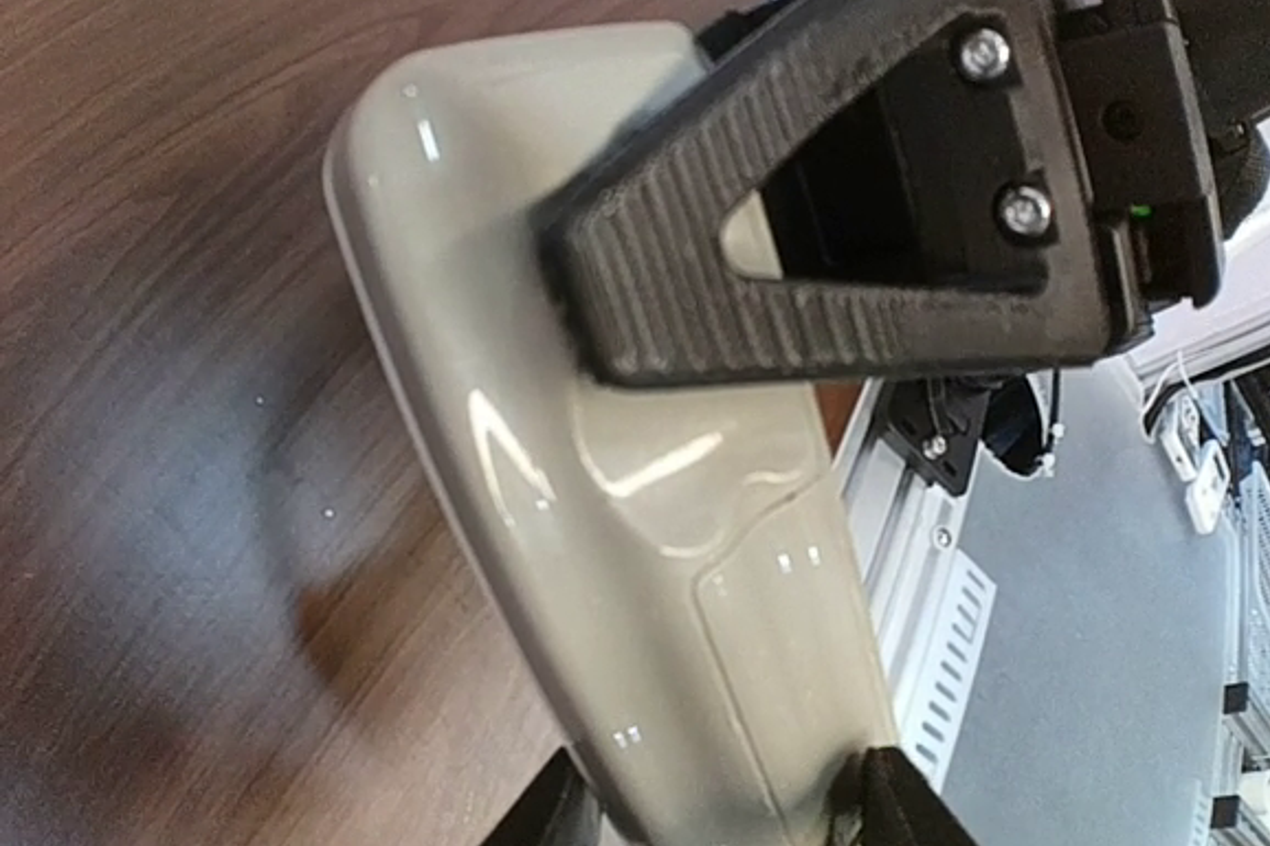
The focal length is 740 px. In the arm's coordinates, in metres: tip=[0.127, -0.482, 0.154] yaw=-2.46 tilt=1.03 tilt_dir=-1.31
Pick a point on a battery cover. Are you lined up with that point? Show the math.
Battery cover: pixel (770, 682)
Spot straight below the gripper: (730, 780)
Error right in the picture ≈ -0.011 m (as if seen from straight overhead; perspective puts the point's pixel right of the landing spot)
Error up in the picture ≈ 0.012 m
Picture right, in the arm's axes = (cos(yaw), sin(yaw)) = (cos(-2.46), sin(-2.46)) = (-0.777, -0.630)
Picture up, in the arm's axes = (-sin(yaw), cos(yaw)) = (0.630, -0.777)
Move = error right * picture right + error up * picture up = -0.011 * (-0.777, -0.630) + 0.012 * (0.630, -0.777) = (0.016, -0.002) m
New position = tip + move = (0.127, -0.482) + (0.016, -0.002) = (0.143, -0.484) m
Length of the move = sqrt(0.016^2 + (-0.002)^2) = 0.016 m
Lined up (within 0.02 m)? 0.016 < 0.02, so yes
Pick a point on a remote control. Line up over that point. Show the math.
Remote control: pixel (504, 418)
Spot straight below the gripper: (730, 780)
Error right in the picture ≈ -0.046 m
Error up in the picture ≈ 0.031 m
Picture right, in the arm's axes = (cos(yaw), sin(yaw)) = (cos(-2.46), sin(-2.46)) = (-0.777, -0.630)
Picture up, in the arm's axes = (-sin(yaw), cos(yaw)) = (0.630, -0.777)
Move = error right * picture right + error up * picture up = -0.046 * (-0.777, -0.630) + 0.031 * (0.630, -0.777) = (0.055, 0.005) m
New position = tip + move = (0.127, -0.482) + (0.055, 0.005) = (0.182, -0.477) m
Length of the move = sqrt(0.055^2 + 0.005^2) = 0.055 m
Lined up before moving (within 0.02 m)? 0.055 >= 0.02, so no
